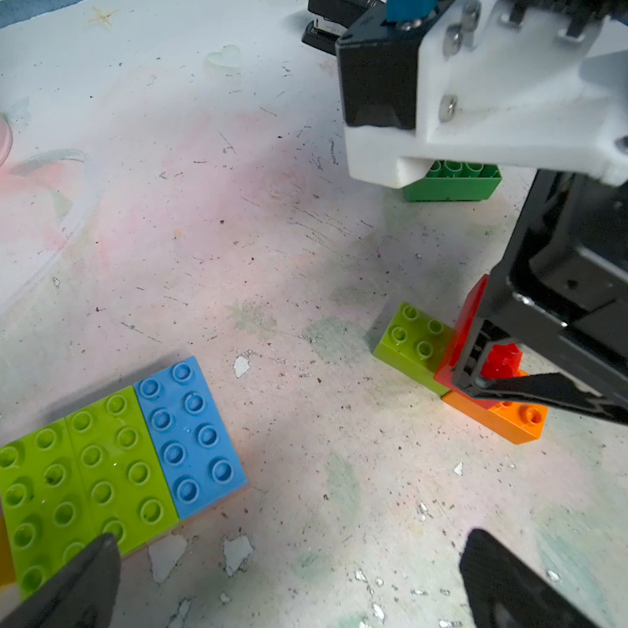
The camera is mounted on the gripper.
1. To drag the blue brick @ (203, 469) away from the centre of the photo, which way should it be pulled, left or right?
left
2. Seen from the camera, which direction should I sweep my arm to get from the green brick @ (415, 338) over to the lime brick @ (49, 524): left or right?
left
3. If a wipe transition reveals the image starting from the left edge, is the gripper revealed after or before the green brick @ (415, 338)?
before
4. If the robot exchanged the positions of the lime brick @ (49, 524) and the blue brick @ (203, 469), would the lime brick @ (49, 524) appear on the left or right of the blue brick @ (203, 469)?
right
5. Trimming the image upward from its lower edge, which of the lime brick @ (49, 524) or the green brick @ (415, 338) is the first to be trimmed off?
the lime brick
